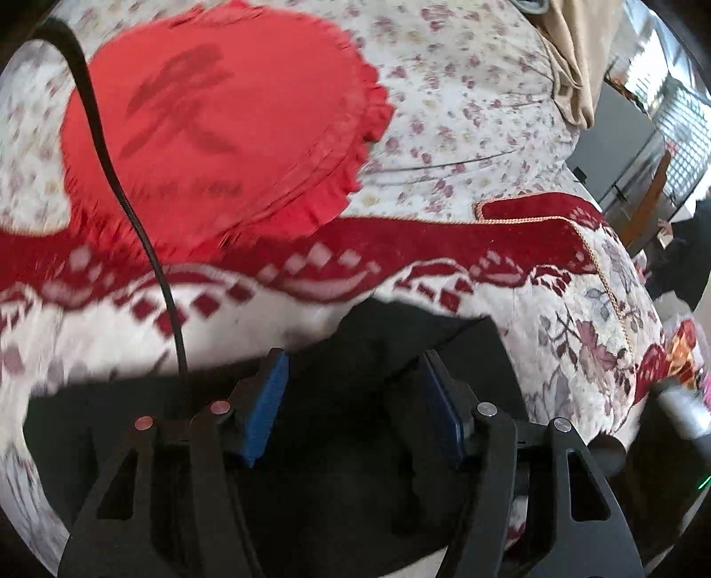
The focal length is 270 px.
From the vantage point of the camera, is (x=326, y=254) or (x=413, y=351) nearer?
(x=413, y=351)

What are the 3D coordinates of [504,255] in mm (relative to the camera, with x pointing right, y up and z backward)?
(240, 56, -383)

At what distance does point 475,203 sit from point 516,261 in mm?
167

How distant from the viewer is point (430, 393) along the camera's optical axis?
98mm

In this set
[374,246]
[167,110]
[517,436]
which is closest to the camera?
[517,436]

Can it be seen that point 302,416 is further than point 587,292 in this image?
No

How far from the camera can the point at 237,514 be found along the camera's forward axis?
1.55 inches

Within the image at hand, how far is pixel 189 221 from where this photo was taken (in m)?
0.222

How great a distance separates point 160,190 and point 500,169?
59.4cm

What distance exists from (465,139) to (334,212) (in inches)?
12.48

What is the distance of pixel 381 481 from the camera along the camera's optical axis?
13.4 cm

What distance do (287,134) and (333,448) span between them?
265mm

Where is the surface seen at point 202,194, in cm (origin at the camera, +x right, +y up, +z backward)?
(-13.8, 8.9, -21.6)

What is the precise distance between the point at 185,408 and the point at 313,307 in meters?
0.140

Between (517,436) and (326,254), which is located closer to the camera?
(517,436)

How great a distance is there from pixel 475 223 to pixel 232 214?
0.375 meters

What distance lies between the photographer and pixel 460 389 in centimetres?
8.9

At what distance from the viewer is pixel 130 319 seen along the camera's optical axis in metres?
0.169

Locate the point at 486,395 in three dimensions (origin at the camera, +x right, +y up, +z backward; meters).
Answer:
(0.112, -0.087, -0.198)

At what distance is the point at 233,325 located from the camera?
199 mm

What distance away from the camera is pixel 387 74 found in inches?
13.30

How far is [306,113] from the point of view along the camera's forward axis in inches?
9.17

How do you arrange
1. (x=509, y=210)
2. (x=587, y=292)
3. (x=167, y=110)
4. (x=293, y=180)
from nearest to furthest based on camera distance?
(x=167, y=110)
(x=293, y=180)
(x=587, y=292)
(x=509, y=210)
